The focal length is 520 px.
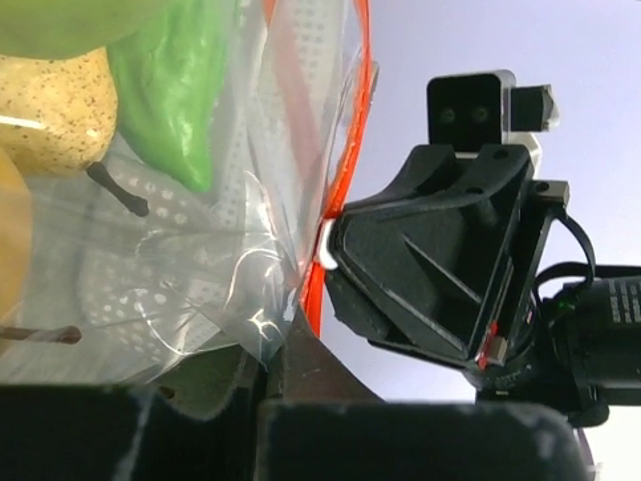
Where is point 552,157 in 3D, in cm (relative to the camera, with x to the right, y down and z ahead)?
(35.6, -12.8, 81.0)

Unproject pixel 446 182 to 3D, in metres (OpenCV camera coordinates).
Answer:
(0.058, -0.027, 0.241)

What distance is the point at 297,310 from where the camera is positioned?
123 millimetres

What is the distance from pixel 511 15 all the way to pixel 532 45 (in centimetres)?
6.1

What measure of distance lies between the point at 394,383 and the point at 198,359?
2.487 feet

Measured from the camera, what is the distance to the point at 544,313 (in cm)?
27.9

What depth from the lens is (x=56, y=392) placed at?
3.3 centimetres

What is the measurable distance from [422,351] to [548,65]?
75.6cm

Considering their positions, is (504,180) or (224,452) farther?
(504,180)

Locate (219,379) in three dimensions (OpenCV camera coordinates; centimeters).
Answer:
(-1.6, 2.2, 8.1)

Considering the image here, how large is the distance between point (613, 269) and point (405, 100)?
1.964 feet

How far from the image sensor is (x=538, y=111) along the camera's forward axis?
0.876ft

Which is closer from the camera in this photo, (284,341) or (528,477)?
(528,477)

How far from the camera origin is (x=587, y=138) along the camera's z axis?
80.7 centimetres

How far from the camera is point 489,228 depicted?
0.728 feet

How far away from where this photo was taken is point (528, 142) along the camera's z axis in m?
0.274

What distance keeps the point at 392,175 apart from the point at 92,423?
81.9cm

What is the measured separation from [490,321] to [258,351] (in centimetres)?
13.8

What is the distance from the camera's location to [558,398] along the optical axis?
0.968 ft

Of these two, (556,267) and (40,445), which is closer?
(40,445)

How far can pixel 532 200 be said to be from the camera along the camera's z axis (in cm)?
23.8

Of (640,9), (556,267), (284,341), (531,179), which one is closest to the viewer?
(284,341)

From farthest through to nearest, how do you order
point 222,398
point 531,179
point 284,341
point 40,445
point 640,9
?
point 640,9
point 531,179
point 284,341
point 222,398
point 40,445
